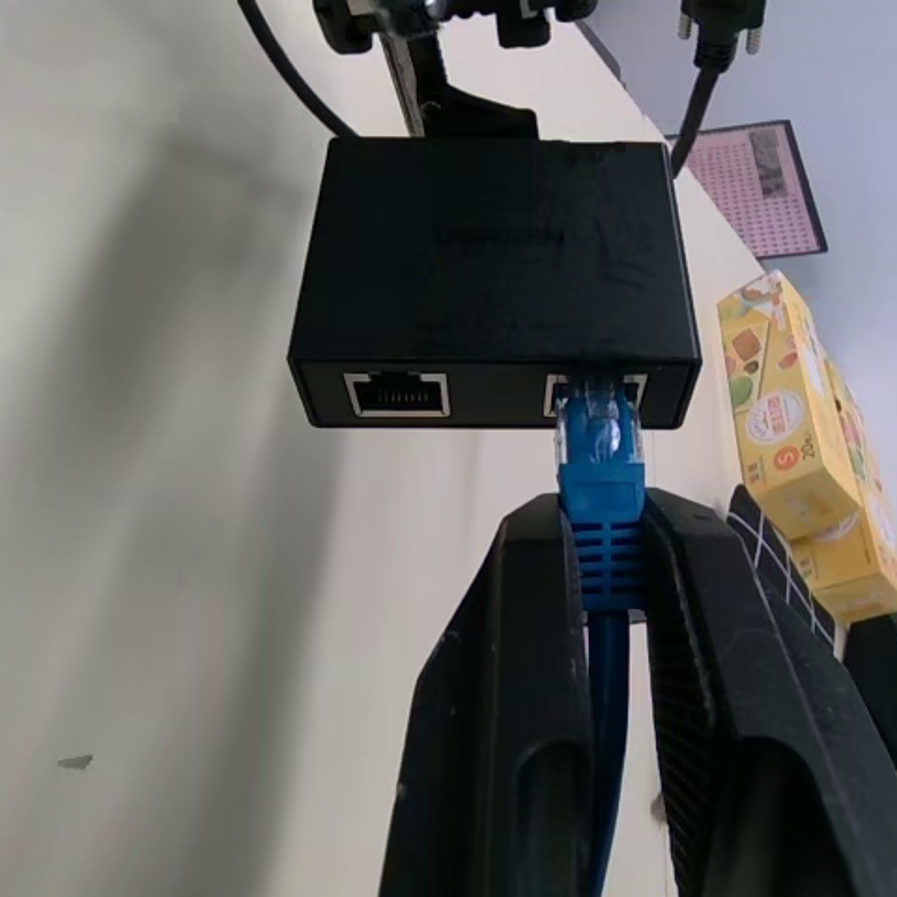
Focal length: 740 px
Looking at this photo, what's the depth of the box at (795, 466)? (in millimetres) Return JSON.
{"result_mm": 463}
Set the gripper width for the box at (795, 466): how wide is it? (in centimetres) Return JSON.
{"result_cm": 7.0}
